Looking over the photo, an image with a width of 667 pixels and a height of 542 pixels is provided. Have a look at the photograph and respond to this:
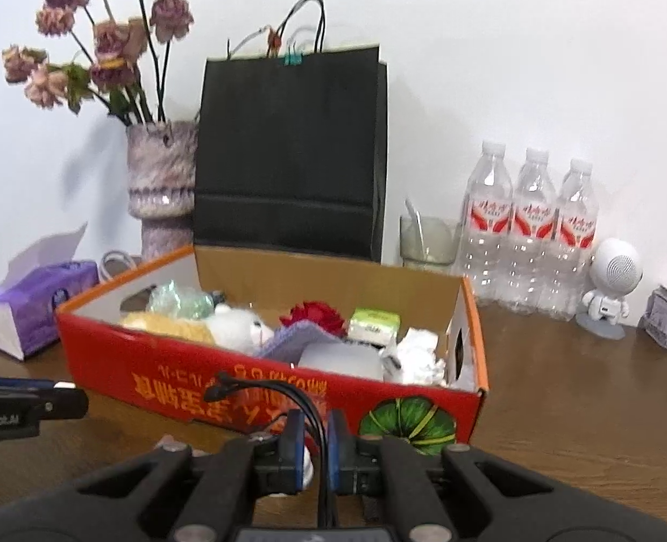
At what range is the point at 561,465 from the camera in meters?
0.238

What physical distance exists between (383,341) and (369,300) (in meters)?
0.083

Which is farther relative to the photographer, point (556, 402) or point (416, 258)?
point (416, 258)

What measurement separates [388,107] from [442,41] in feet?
0.450

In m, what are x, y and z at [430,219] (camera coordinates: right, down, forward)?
(0.141, -0.077, 0.569)

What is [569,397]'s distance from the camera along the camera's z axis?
0.328 meters

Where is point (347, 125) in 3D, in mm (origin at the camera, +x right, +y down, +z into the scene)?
(18, -178, 465)

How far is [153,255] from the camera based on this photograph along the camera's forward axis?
599mm

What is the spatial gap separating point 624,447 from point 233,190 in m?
0.542

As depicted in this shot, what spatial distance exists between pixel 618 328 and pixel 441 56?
468mm

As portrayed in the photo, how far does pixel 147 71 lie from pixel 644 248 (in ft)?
2.888

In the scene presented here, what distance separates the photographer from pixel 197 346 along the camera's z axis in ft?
0.800

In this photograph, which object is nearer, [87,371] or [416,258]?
[87,371]

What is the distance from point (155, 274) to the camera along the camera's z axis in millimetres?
417

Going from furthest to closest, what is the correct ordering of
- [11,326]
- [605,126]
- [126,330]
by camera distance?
[605,126], [11,326], [126,330]

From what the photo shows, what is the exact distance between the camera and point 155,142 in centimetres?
53.4

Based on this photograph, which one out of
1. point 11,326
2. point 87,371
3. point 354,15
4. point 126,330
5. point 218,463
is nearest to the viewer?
point 218,463

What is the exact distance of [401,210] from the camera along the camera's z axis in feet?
1.945

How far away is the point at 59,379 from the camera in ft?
0.999

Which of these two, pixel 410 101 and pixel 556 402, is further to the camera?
pixel 410 101

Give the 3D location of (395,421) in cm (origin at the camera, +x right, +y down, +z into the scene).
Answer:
(3.7, 8.7, 21.9)

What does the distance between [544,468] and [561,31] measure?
573mm

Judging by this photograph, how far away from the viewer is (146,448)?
0.782 feet
